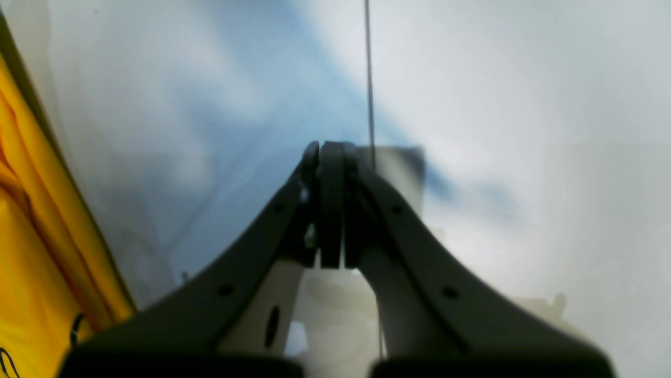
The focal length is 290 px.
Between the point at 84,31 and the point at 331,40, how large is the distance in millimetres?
110

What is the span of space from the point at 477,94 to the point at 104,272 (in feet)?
0.657

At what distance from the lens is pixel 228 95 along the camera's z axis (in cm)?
12.7

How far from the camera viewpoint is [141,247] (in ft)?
0.501

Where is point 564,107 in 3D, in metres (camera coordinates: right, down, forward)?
(0.091, -0.033, 0.114)

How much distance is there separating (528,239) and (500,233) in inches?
0.51

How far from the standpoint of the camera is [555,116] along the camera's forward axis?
0.379 feet

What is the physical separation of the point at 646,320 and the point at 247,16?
0.234 meters

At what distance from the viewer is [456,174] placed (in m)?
0.128

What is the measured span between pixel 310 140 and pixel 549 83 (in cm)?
9.9

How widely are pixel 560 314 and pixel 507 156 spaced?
0.291 ft

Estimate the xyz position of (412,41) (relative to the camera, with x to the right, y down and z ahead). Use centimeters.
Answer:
(3.0, -5.9, 11.4)

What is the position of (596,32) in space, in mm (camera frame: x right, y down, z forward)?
(98, -59, 107)

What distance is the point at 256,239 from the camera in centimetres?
7.1

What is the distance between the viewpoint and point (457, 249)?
13.8 centimetres

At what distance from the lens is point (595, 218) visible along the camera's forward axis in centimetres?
12.7

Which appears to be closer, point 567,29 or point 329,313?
point 567,29

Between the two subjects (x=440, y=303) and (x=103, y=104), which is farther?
(x=103, y=104)

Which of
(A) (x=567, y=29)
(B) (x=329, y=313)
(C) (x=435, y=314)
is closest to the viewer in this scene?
(C) (x=435, y=314)

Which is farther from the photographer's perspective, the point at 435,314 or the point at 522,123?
the point at 522,123

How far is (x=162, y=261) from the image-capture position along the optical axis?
15.4 cm

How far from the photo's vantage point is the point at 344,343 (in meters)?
0.160

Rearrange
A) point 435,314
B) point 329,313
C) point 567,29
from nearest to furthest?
point 435,314, point 567,29, point 329,313
